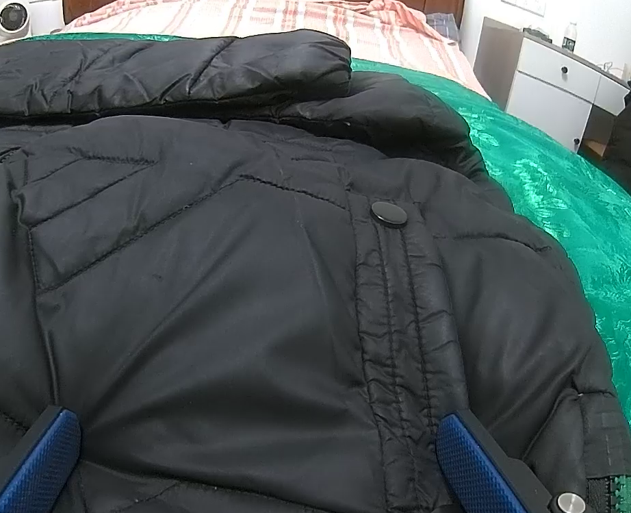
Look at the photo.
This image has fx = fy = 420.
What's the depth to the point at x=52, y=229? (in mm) The point at x=52, y=229 has a depth from the camera of 121 millimeters.
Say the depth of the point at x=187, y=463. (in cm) Measured from the camera, the point at x=187, y=463 is 8.6 centimeters away.
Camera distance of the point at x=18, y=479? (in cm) The distance from the camera to the point at x=18, y=479 is 5.7 centimeters.
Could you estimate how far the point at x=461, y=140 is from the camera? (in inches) Seen from the camera, the point at x=461, y=140 lies at a depth of 9.2 inches.
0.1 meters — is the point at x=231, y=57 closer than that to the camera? Nope.
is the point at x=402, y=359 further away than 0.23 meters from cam Nope.
